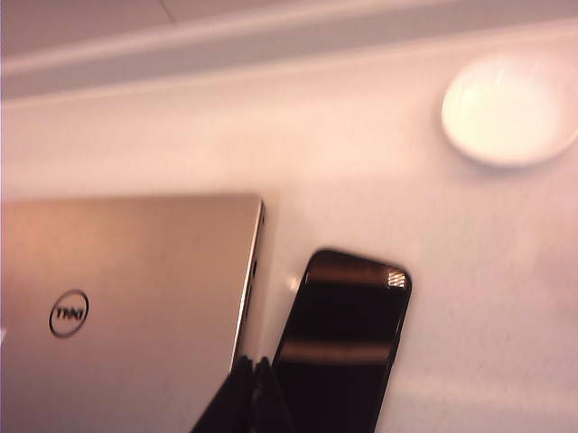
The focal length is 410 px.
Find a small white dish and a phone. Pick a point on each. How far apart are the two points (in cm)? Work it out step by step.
Small white dish: pixel (510, 105), depth ≈ 32.8 cm
Phone: pixel (341, 333), depth ≈ 29.4 cm
Difference in the image plane ≈ 22.0 cm
Depth difference = 32.8 − 29.4 = 3.4 cm
Straight-line distance = √(difference in the image plane² + depth difference²) = √(22.0² + 3.4²) = 22.3 cm
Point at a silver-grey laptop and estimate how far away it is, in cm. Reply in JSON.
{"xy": [125, 290], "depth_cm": 35.1}
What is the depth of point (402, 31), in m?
0.387
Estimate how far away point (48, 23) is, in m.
0.450
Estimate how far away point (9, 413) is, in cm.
33.3
